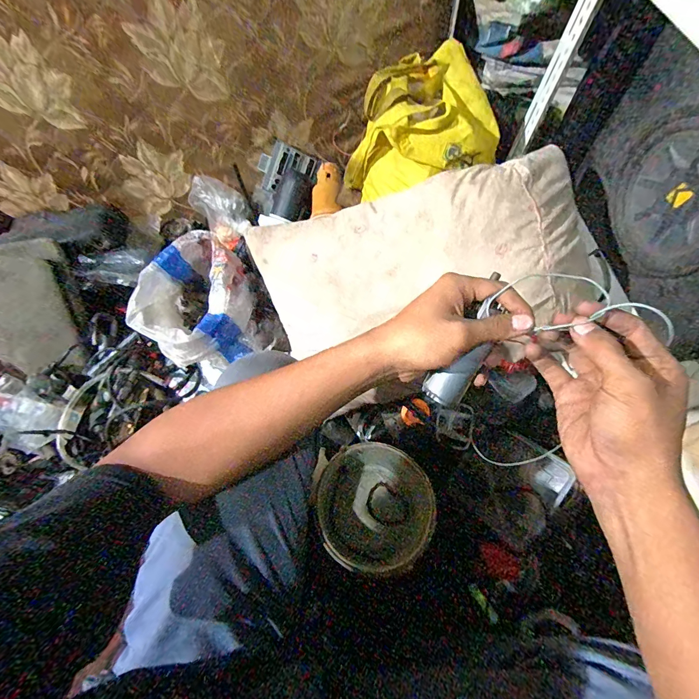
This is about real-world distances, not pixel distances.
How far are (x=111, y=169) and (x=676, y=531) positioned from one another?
1079 mm

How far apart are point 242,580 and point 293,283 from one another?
0.446m

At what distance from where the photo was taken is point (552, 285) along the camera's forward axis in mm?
555

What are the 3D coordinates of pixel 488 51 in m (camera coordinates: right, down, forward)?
(0.287, -0.615, 0.741)

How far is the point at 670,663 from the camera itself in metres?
0.210

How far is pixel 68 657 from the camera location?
35.1 centimetres

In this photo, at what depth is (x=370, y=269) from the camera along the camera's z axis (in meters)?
0.596

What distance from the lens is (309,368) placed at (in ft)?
1.017

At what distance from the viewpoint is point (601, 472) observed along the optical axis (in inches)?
9.73

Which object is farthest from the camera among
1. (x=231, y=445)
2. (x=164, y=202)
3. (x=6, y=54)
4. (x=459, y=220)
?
(x=164, y=202)

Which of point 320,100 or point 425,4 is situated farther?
point 320,100

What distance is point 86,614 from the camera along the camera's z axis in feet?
1.173

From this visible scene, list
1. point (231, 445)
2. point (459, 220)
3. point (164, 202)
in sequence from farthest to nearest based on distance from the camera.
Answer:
point (164, 202)
point (459, 220)
point (231, 445)

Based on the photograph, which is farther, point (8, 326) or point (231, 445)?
point (8, 326)

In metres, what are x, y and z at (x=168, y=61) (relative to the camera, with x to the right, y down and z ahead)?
(-0.339, -0.539, 0.670)

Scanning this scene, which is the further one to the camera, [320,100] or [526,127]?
[320,100]

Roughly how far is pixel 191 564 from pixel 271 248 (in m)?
0.499

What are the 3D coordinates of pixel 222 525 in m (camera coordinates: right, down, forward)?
(-0.131, 0.181, 0.369)

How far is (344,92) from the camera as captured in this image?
29.51 inches

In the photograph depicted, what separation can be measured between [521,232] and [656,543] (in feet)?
1.509

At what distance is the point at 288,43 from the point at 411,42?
233 millimetres

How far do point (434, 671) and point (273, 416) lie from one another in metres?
0.489

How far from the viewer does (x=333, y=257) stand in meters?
0.613
